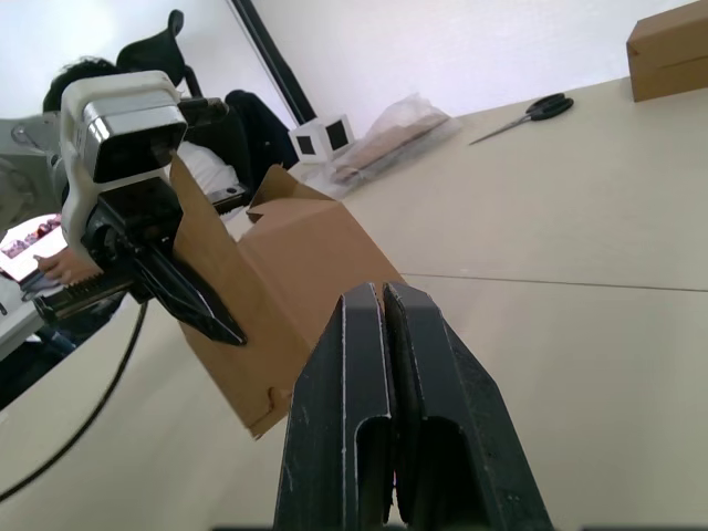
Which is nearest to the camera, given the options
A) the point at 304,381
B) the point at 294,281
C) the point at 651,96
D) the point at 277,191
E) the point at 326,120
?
the point at 304,381

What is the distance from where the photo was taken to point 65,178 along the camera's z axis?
239 millimetres

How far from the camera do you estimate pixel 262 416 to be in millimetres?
203

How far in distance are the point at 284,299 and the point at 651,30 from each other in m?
0.494

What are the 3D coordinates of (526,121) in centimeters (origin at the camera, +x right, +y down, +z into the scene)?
(22.6, -18.8, 56.8)

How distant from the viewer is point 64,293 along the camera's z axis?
21.6 cm

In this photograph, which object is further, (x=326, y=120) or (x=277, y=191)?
(x=326, y=120)

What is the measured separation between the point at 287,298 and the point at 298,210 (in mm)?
58

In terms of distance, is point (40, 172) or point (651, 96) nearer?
point (40, 172)

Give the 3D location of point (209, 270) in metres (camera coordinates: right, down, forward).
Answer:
(-0.065, 0.003, 0.197)

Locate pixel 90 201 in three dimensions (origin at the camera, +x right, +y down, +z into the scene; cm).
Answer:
(-13.9, -3.3, 22.7)

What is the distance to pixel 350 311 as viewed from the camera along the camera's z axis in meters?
0.080

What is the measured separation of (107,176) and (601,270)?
1.014ft

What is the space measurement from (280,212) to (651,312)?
22.2 cm

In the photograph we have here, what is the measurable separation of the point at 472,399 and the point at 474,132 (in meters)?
0.604

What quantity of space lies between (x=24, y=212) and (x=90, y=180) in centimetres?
8.5

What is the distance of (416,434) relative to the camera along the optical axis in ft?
0.199

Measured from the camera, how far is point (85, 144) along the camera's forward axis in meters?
0.198

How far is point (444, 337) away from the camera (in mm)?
72

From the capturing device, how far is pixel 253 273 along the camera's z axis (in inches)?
7.10

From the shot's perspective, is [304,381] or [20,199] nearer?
[304,381]

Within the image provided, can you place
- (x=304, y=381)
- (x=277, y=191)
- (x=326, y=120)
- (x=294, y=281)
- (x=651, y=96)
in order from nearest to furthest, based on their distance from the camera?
(x=304, y=381) < (x=294, y=281) < (x=277, y=191) < (x=651, y=96) < (x=326, y=120)

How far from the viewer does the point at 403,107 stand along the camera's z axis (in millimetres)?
715
